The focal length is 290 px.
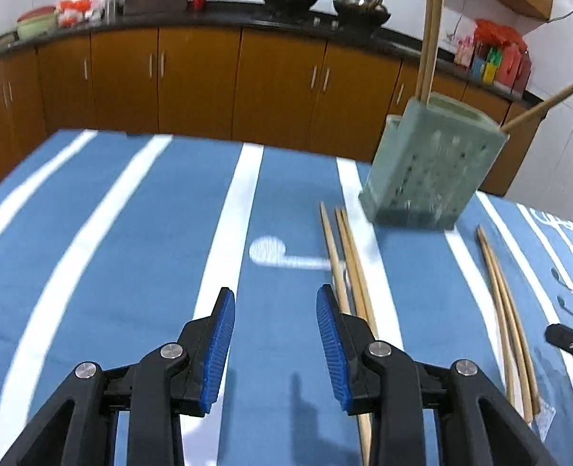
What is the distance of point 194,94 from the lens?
1242 millimetres

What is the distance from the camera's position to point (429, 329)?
0.740 feet

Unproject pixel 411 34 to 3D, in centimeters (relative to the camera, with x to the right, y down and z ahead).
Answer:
(85.4, -131.5, 150.9)

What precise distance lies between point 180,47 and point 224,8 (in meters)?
0.600

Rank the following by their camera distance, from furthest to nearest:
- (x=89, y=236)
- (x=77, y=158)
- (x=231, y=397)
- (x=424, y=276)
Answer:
(x=77, y=158)
(x=424, y=276)
(x=89, y=236)
(x=231, y=397)

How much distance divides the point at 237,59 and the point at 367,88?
639 mm

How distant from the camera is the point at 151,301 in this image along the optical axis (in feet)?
0.663

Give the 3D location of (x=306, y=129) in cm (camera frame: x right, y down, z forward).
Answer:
(10.6, -52.0, 141.8)

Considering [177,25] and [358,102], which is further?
[358,102]

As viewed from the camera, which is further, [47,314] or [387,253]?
[387,253]

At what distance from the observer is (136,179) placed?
30.5 centimetres

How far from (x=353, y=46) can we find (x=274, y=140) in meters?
0.623

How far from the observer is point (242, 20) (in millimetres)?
1036

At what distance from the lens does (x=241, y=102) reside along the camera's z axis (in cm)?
129.6

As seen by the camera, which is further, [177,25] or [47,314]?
[177,25]

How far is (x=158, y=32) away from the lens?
1002mm

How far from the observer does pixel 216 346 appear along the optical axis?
0.278 feet

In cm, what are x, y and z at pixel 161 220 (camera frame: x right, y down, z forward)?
(-12.0, -1.2, 26.6)

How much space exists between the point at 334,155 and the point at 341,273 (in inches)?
53.93

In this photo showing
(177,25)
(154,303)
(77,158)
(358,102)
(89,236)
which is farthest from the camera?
(358,102)

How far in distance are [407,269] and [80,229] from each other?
0.326m

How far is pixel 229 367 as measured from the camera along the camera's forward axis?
0.178 metres

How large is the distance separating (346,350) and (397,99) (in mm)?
1517
